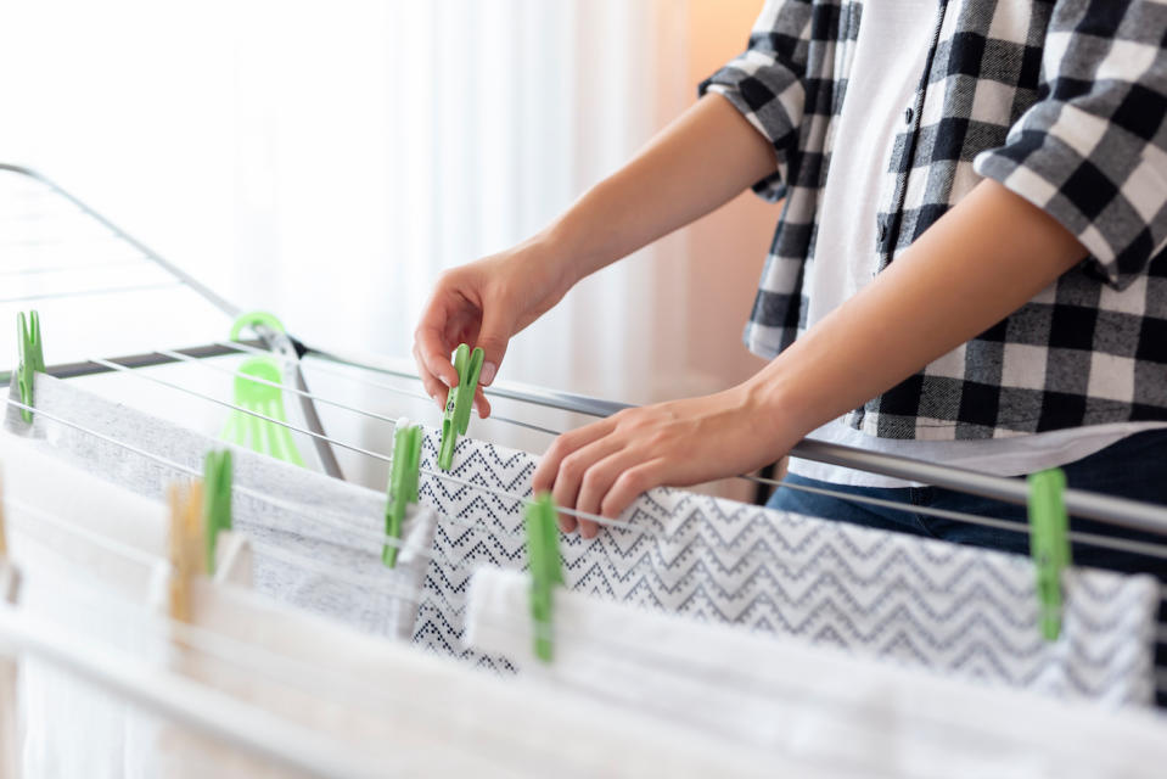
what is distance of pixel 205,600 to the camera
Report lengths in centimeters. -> 89.7 centimeters.
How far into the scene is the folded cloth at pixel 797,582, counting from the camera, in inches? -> 37.1 inches.
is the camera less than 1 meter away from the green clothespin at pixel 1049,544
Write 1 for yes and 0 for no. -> 1
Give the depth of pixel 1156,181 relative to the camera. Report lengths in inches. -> 41.0 inches.
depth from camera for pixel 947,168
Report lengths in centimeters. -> 119.5 centimeters.
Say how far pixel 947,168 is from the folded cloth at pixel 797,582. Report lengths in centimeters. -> 39.4 centimeters.
